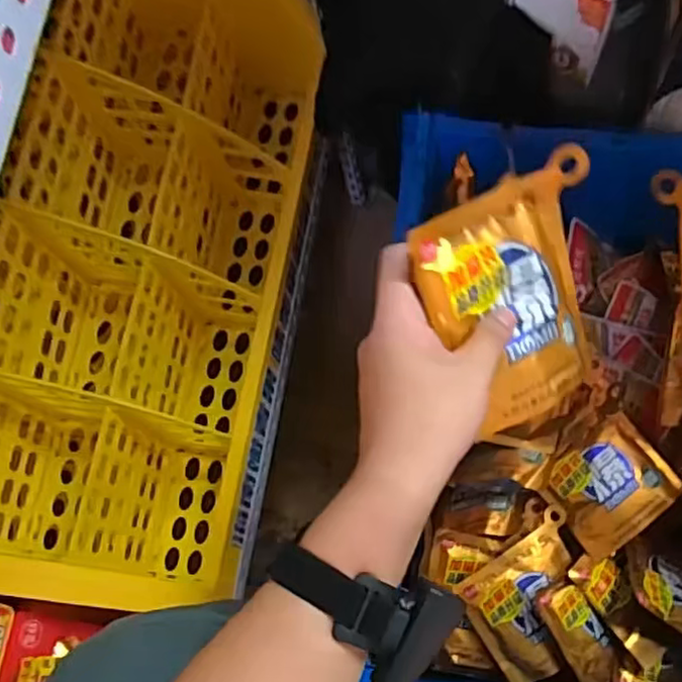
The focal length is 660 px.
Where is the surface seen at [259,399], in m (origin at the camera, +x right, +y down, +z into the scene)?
(-0.078, 0.070, 0.719)

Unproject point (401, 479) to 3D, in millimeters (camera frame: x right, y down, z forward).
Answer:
(33, 74, 338)

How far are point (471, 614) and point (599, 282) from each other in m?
0.407

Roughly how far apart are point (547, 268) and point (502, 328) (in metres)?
0.060

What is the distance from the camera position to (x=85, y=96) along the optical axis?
2.578 feet

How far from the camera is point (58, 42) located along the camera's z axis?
2.486 feet

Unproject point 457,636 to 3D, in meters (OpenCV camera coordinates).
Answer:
(0.118, 0.301, 0.619)

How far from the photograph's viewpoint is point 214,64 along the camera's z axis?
0.831 meters

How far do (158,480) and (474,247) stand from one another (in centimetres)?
47.1

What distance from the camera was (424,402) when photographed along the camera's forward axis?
1.149ft

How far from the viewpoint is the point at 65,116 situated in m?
0.756

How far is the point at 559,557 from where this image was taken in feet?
2.105

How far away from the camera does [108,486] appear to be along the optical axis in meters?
0.660

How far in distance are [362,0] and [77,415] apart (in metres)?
0.514

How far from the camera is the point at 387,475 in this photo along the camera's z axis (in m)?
0.340

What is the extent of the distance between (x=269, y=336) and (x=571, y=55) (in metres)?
0.451

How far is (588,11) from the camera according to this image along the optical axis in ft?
2.417
